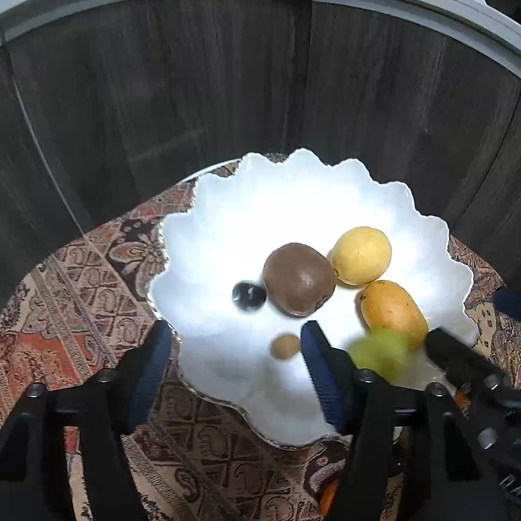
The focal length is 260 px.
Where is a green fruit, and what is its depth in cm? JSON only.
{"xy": [383, 352], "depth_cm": 16.2}
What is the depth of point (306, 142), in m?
0.48
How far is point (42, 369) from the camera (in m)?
0.19
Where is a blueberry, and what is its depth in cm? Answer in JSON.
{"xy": [249, 296], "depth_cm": 20.6}
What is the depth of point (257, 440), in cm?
16.5
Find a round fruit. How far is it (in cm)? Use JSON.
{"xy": [361, 255], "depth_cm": 20.6}
